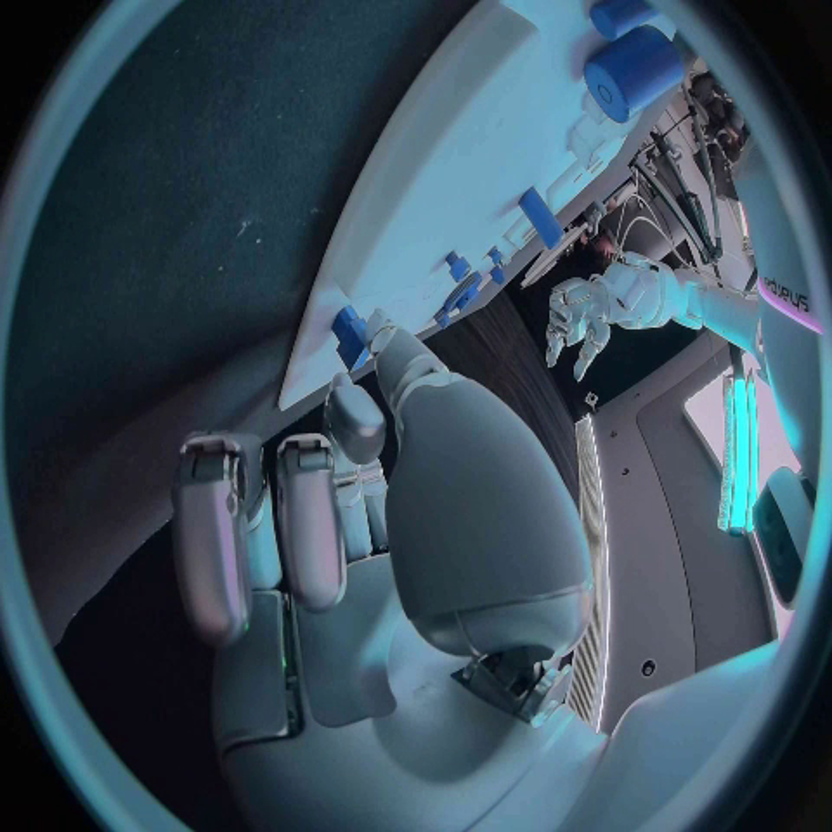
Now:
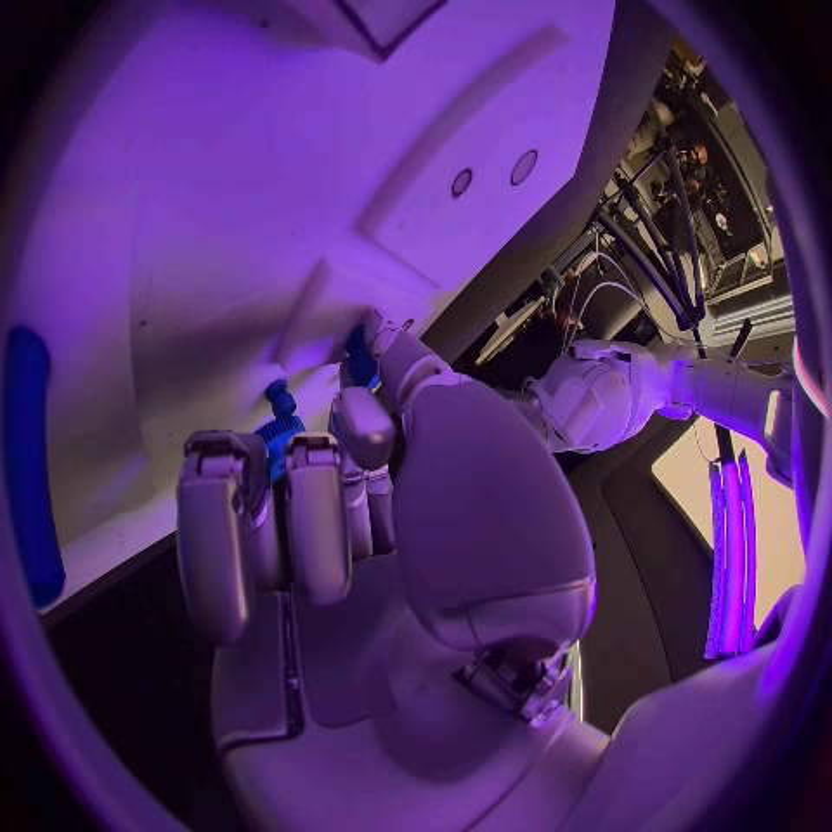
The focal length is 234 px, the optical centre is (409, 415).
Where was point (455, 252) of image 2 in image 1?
[563, 199]
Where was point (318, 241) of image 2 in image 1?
[539, 193]
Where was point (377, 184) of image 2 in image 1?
[556, 178]
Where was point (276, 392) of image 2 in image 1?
[495, 250]
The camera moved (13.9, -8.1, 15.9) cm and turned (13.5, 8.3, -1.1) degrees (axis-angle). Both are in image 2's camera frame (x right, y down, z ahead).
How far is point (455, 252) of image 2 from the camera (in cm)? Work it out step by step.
Match in image 1: (563, 199)
Lens distortion: too large to triangulate
Estimated depth: about 12.9 cm
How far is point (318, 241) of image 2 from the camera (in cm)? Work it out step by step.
Match in image 1: (539, 193)
Lens distortion: too large to triangulate
Estimated depth: about 7.2 cm
